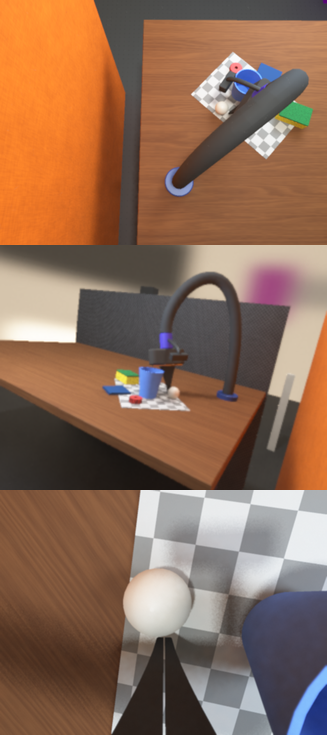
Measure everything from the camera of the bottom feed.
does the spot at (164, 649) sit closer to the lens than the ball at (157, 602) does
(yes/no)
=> no
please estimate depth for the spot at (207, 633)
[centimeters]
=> It's 15.3cm away.
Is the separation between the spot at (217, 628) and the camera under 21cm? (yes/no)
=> yes
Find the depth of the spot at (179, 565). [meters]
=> The depth is 0.144m.
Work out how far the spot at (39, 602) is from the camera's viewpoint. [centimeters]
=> It's 16.5cm away.
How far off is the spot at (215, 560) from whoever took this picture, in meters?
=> About 0.141m from the camera.
